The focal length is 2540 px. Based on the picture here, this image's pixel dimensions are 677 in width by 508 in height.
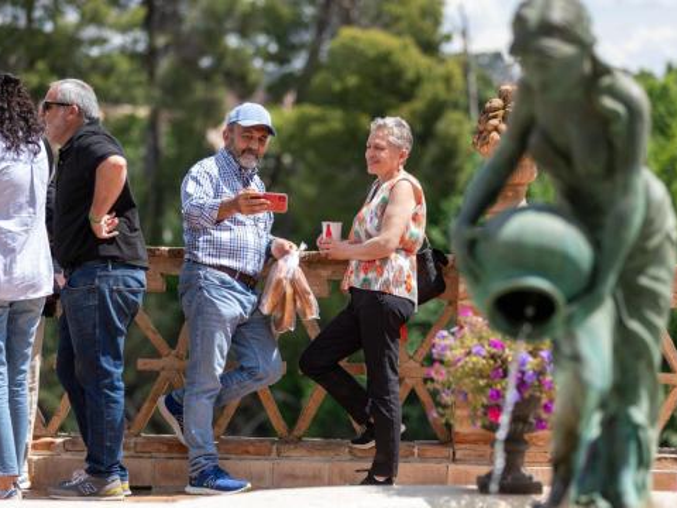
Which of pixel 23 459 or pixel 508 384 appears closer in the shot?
pixel 508 384

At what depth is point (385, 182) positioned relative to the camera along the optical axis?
1200 cm

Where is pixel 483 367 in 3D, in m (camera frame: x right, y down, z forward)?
(0.60, 0.47, 10.52)

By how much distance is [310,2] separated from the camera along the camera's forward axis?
2496 inches

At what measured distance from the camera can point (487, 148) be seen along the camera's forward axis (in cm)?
1244

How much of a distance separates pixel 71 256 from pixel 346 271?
63.7 inches

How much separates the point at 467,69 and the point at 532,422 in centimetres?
5104

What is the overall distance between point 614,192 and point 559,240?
1.50 ft

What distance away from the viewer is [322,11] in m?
62.7

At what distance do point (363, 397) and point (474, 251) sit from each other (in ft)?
14.4

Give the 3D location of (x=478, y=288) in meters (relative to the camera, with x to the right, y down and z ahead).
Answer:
(0.45, 0.11, 8.06)

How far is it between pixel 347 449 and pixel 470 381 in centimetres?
250

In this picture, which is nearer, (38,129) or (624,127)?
(624,127)

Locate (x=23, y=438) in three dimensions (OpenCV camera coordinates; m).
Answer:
(-1.47, 0.86, 11.86)

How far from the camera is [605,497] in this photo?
8.46 meters

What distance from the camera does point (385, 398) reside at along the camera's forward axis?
39.2ft

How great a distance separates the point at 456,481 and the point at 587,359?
4.69 meters

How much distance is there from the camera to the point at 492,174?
28.2ft

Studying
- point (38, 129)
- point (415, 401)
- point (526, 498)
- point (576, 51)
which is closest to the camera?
point (576, 51)

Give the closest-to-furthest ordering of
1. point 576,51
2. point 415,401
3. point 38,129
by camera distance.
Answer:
point 576,51, point 38,129, point 415,401

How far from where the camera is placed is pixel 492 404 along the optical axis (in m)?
10.4

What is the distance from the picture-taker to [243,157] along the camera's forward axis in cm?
1232

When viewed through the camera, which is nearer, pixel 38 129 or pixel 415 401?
pixel 38 129
